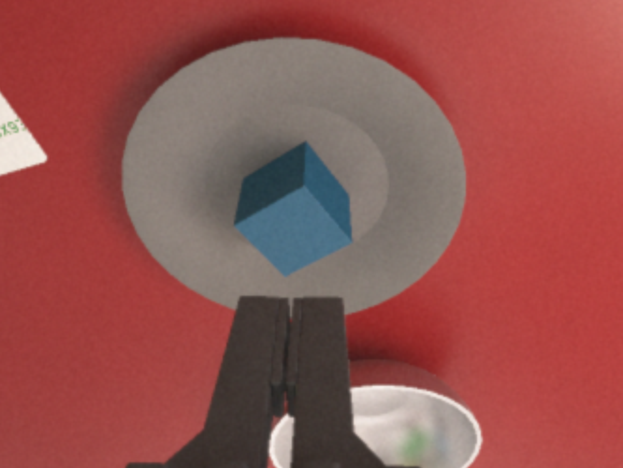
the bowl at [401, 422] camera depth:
423 millimetres
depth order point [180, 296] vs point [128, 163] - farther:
Point [180, 296]
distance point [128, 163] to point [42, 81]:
53 millimetres
